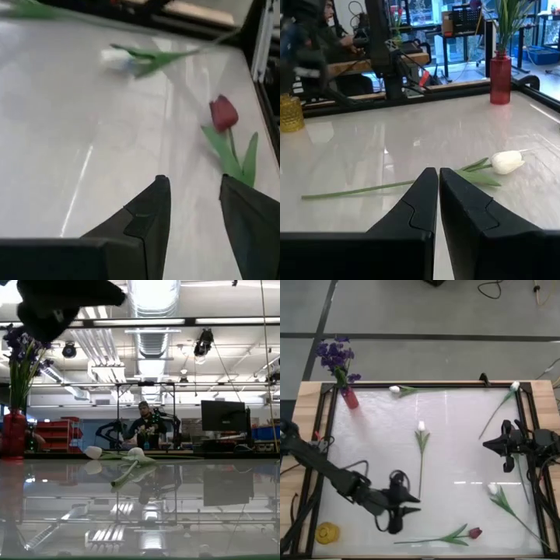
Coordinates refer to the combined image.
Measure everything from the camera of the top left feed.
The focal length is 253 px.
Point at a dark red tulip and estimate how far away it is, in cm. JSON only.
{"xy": [223, 114], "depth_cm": 33.3}
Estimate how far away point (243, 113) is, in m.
0.396
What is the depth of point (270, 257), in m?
0.064
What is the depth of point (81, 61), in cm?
38.5
